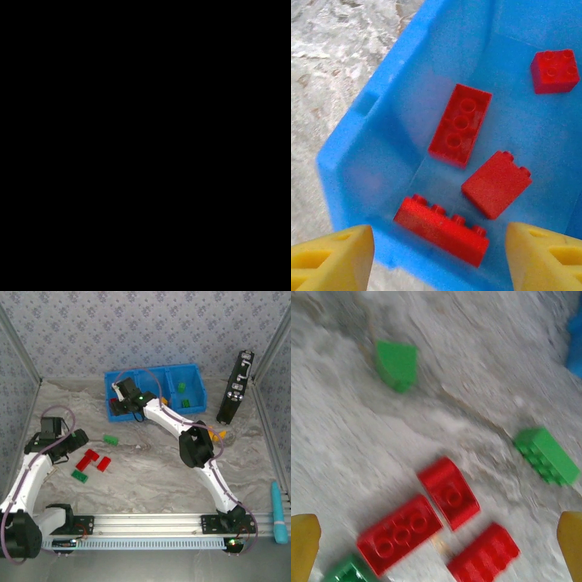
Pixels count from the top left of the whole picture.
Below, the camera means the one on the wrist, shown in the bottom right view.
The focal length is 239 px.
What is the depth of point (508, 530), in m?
0.243
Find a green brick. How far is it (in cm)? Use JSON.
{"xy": [546, 455], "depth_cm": 22.1}
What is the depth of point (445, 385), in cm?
22.7
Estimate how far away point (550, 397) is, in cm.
26.4
